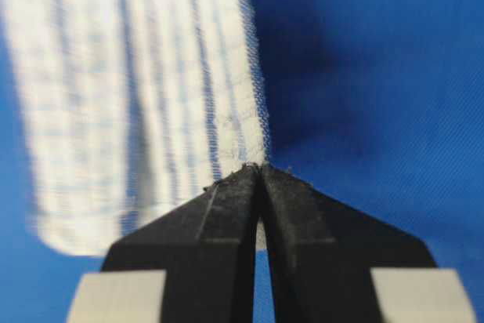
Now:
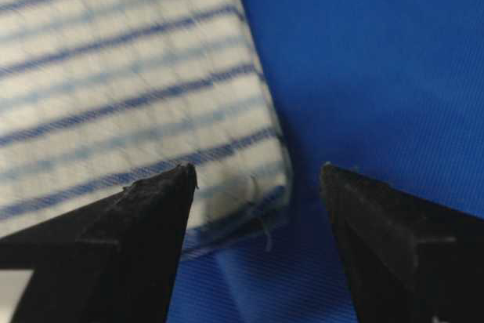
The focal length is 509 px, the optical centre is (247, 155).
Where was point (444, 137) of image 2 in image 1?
out of view
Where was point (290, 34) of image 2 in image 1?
out of view
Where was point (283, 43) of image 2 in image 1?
out of view
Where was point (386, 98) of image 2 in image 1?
out of view
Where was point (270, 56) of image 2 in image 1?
out of view
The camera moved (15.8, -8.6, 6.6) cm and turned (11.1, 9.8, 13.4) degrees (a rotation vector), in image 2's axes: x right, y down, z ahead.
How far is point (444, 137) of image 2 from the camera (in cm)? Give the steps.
Match in image 1: out of view, so can't triangulate
Depth ≈ 19.0 cm
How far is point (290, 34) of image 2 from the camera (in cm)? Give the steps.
Match in image 1: out of view, so can't triangulate
Depth ≈ 20.1 cm
